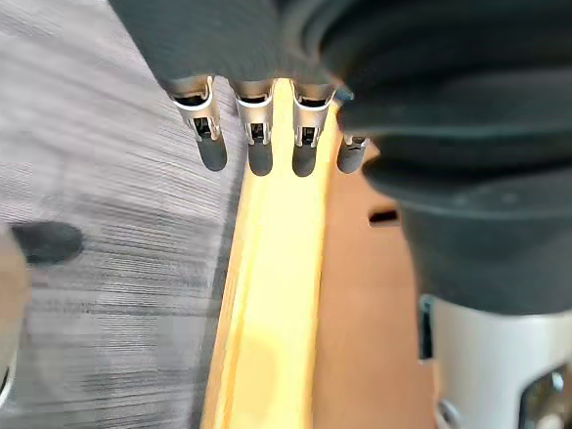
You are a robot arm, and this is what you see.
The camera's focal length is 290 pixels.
What's the distance from my viewpoint to the point at <226, 59>? Use inches. 3.1 inches.
I want to know how far the point at <158, 176> is from the camera. Use inches. 22.5 inches.
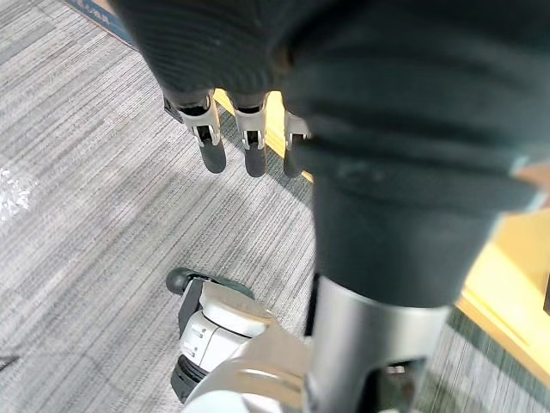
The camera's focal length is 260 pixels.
What's the distance from my viewpoint to the point at <266, 365>? Use inches. 6.2 inches.
I want to know how far the point at <420, 266> is from the camera. Use inches. 2.1 inches.
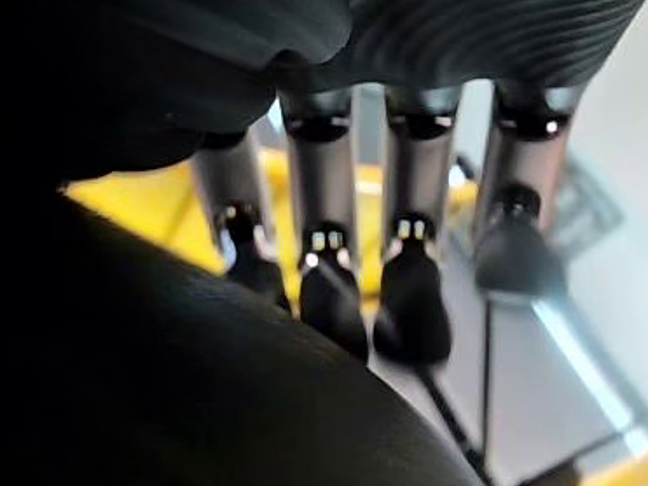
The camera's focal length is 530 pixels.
What's the distance from my viewpoint to the point at <201, 74>? Use inches. 2.6 inches.
I want to know how far the point at <145, 249> is from the camera. Use inches. 2.6 inches.
